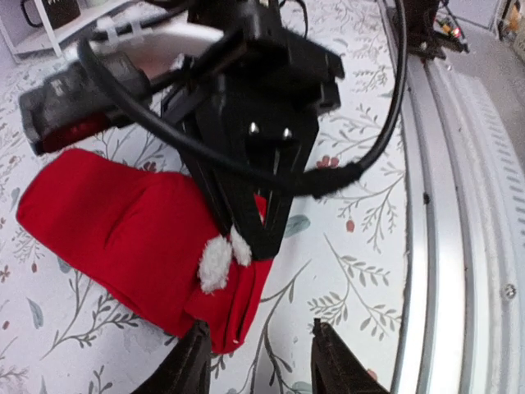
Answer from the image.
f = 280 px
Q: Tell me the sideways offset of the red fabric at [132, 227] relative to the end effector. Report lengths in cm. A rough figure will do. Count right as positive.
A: -7
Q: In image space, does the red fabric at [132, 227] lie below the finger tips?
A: no
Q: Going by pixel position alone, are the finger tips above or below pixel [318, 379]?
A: above
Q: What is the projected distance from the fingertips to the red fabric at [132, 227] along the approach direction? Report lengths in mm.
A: 63
